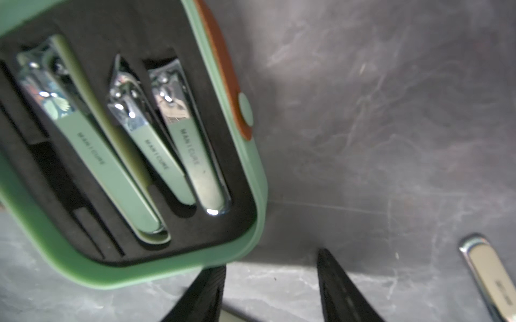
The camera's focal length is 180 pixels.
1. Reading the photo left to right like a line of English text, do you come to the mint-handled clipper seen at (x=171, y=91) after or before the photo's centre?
before
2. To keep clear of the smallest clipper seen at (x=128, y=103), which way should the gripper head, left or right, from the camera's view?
right
